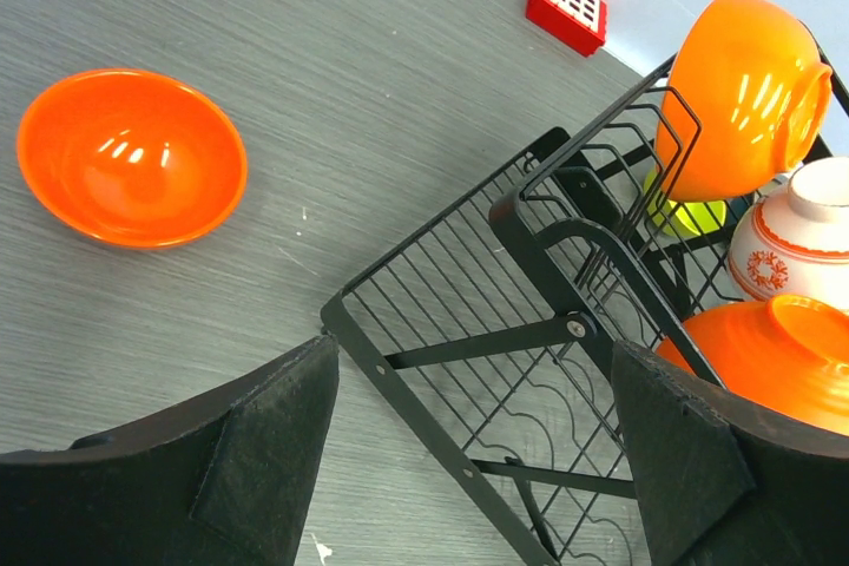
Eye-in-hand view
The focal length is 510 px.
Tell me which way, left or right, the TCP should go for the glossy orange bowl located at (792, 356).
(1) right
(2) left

(1)

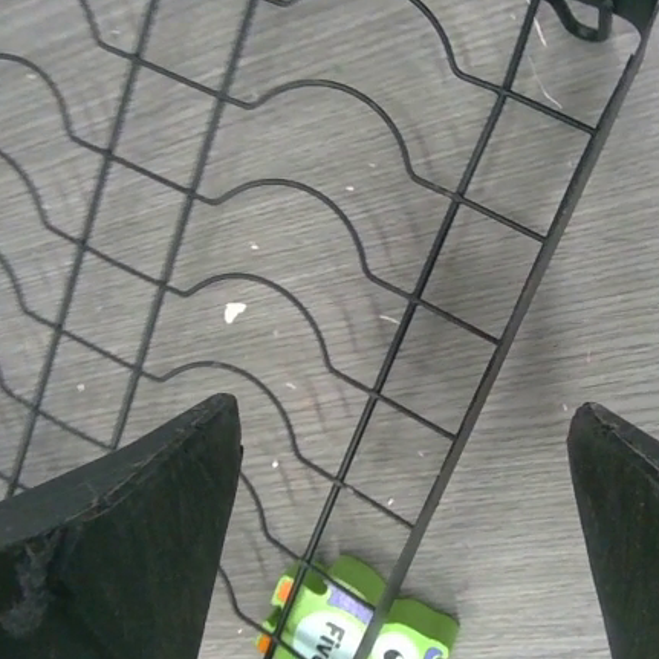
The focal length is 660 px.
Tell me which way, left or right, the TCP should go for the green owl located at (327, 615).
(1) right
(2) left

(2)

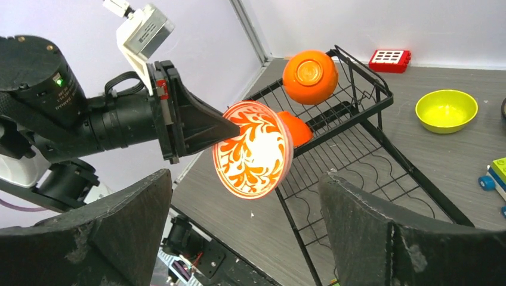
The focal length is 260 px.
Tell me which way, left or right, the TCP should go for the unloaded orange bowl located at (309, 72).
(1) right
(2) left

(1)

